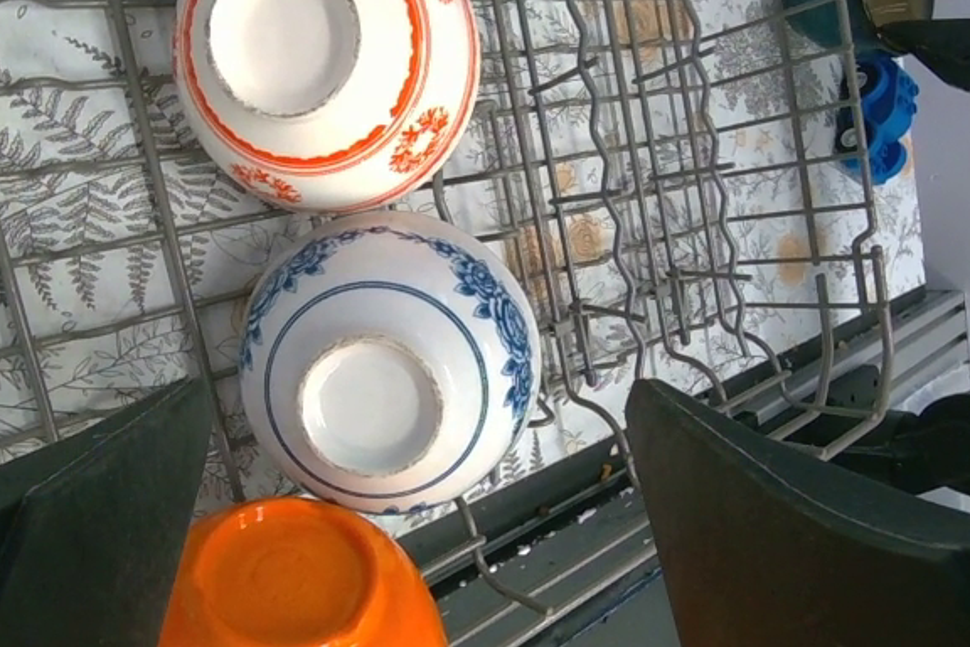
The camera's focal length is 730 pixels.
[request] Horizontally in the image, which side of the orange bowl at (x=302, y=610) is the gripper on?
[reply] right
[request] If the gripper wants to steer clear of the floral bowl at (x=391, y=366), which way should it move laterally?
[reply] right
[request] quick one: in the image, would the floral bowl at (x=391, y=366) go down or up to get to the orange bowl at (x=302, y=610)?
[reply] down
